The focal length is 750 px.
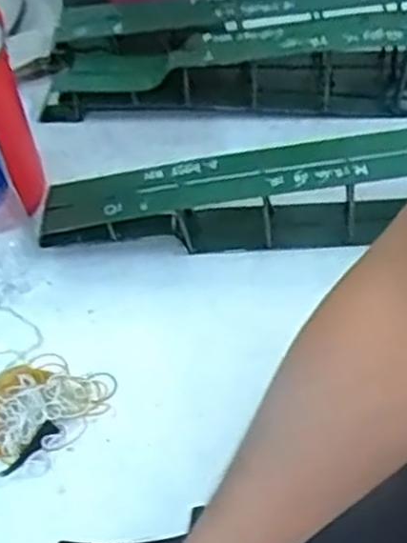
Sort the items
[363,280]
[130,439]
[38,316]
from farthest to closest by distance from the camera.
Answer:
[38,316] > [130,439] > [363,280]

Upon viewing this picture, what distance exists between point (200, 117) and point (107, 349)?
334 mm

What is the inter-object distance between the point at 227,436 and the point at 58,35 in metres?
0.561

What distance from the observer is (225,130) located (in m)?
0.910

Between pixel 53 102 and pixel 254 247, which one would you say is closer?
pixel 254 247

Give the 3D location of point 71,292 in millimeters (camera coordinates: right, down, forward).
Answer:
(-131, 25, 782)

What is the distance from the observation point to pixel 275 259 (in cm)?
78.5

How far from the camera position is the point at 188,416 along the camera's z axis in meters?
0.679

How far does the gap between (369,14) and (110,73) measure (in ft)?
0.994

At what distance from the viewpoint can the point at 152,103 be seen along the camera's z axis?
3.045 ft

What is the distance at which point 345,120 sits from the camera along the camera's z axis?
906 millimetres

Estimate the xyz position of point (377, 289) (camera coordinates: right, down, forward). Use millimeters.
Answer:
(89, 9, 376)

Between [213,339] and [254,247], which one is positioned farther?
[254,247]

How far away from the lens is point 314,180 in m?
0.750

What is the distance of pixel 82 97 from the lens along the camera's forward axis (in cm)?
94.3

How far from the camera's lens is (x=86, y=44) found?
0.980m

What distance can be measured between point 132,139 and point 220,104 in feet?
0.377

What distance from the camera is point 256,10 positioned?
3.039 ft

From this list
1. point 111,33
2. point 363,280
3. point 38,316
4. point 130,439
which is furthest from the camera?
point 111,33

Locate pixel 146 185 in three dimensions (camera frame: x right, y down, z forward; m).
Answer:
(-0.054, -0.081, 0.787)

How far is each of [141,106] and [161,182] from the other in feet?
0.587

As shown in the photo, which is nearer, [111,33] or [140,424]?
[140,424]

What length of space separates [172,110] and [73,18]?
0.552 ft
